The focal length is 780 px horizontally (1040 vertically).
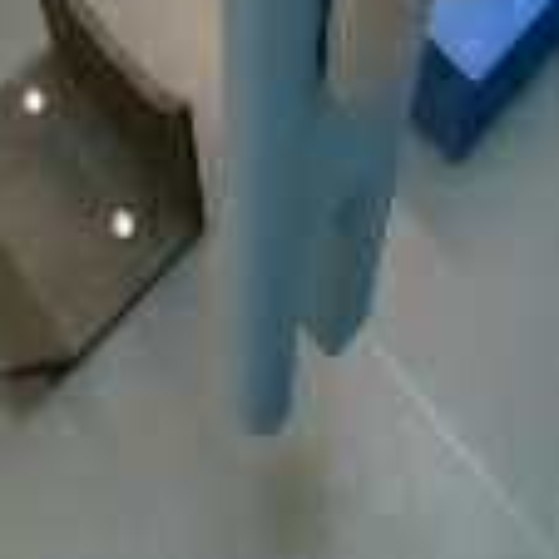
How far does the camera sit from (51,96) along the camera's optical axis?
15.47 inches

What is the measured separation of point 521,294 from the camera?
0.361 metres

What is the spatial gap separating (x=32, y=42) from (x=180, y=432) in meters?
0.190

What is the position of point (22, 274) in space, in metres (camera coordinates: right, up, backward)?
(-0.119, 0.002, -0.358)

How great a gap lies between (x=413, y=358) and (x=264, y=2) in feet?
0.796

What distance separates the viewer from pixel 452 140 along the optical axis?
0.377 metres

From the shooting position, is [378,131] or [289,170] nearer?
[289,170]

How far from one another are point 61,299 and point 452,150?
0.194m

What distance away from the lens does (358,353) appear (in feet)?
1.153

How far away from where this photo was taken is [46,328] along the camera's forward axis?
1.128 feet

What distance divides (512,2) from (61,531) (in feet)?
0.873

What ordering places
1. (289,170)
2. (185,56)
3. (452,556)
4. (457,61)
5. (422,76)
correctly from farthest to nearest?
(185,56) → (422,76) → (457,61) → (452,556) → (289,170)

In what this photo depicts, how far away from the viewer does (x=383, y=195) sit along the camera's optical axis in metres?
0.206

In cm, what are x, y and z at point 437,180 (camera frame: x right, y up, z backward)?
(7.8, 3.7, -38.3)

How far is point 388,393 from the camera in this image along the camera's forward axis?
0.345 metres

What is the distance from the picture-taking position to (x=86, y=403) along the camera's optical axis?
0.344m

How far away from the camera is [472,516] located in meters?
0.326

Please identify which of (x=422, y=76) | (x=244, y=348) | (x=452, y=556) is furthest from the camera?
(x=422, y=76)

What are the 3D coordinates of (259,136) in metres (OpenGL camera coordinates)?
(-0.004, 0.021, -0.148)

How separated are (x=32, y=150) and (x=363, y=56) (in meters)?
0.289

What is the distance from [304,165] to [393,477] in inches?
7.70

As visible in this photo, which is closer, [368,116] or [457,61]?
[368,116]

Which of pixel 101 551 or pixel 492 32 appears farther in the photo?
pixel 492 32
